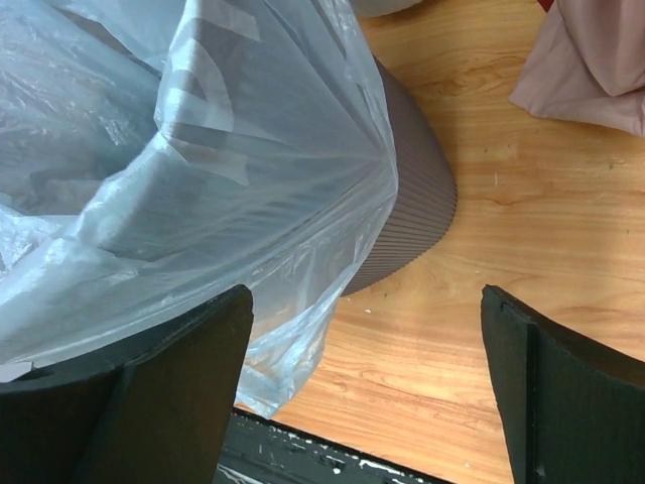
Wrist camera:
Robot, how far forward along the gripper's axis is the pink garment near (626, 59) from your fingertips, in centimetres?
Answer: 14 centimetres more.
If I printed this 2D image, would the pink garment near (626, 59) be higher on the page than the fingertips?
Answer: Yes.
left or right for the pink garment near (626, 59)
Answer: I'm going with right.
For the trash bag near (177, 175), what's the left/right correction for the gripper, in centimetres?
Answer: Around 6 centimetres left.
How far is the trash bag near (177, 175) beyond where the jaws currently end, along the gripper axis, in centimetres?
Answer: Approx. 2 centimetres.
